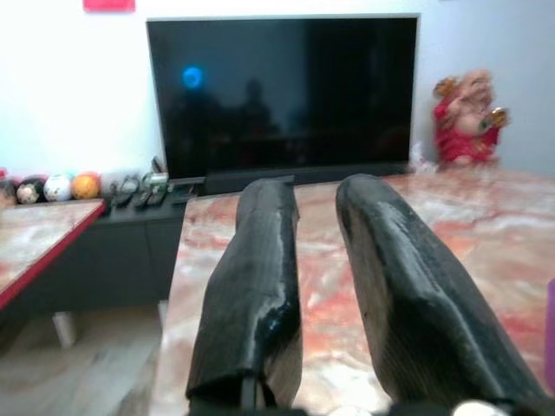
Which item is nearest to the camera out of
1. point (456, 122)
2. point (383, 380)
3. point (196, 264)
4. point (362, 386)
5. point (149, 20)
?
point (383, 380)

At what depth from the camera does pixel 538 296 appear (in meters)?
0.376

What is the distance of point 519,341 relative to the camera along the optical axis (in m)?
0.315

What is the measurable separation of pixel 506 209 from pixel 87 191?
4.602 ft

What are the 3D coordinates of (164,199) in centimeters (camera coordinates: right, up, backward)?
(-45.1, 2.7, -134.6)

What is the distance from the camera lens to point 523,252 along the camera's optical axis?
471 millimetres

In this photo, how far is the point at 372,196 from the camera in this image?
0.082 meters

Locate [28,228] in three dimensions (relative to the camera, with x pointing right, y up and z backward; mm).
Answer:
(-507, -43, -692)

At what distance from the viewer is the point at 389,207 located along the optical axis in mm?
76

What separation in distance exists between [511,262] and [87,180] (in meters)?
1.434

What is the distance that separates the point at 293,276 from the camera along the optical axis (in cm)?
6.4

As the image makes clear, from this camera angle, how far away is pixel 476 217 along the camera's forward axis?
0.596m

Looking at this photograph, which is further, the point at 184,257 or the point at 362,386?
the point at 184,257

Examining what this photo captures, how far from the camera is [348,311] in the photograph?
14.60 inches

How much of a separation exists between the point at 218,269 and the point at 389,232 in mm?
35

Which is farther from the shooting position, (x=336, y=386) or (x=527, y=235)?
(x=527, y=235)

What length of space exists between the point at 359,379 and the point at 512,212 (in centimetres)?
49.6
